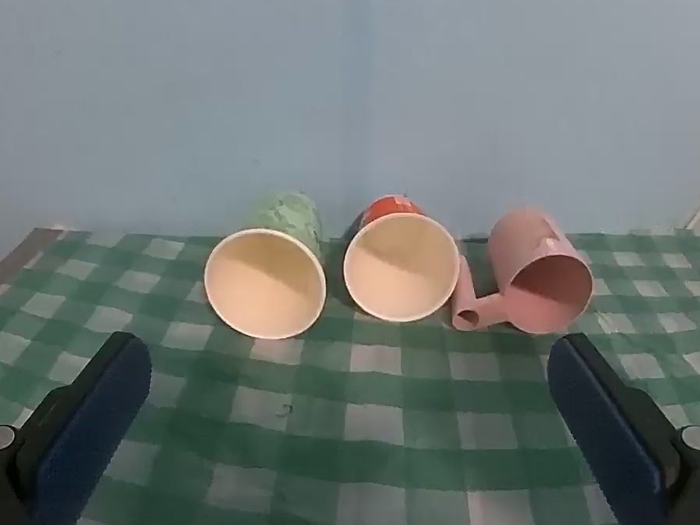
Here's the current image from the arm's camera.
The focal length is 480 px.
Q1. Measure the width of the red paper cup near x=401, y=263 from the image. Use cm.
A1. 9 centimeters

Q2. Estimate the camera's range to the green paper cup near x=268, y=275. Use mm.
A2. 384 millimeters

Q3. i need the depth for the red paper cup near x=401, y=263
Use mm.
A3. 403 millimeters

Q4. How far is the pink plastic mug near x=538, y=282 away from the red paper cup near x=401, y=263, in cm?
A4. 12 centimeters

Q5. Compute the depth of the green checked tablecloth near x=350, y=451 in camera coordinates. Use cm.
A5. 25 centimeters

